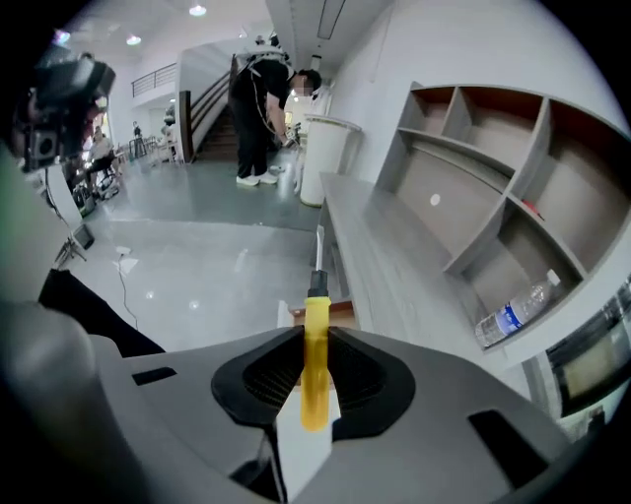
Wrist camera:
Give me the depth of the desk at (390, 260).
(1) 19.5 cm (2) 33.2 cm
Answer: 2
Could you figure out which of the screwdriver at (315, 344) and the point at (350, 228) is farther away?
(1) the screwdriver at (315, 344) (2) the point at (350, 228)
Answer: 2
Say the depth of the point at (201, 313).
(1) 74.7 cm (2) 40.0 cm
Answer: 1
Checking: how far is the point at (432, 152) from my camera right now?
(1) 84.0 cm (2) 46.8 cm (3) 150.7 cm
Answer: 2
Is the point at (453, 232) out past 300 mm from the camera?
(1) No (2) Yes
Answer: 2
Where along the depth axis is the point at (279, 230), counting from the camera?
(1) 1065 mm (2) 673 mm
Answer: 1
